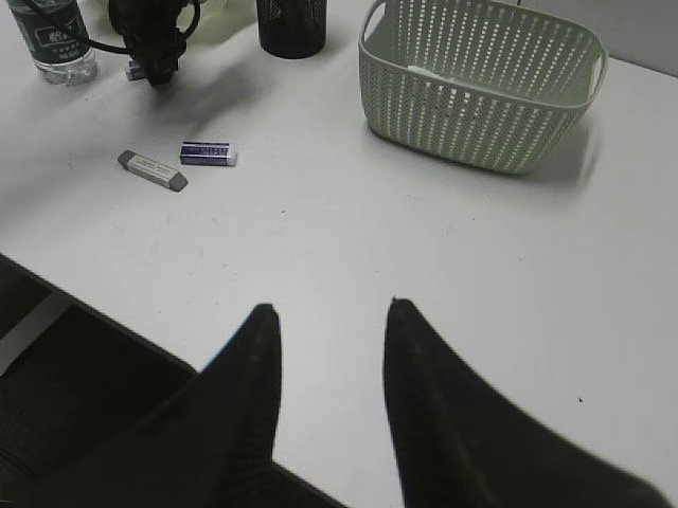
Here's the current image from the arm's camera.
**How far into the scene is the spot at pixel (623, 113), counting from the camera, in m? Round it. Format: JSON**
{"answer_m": 0.55}

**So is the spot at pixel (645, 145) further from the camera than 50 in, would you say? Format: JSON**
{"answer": false}

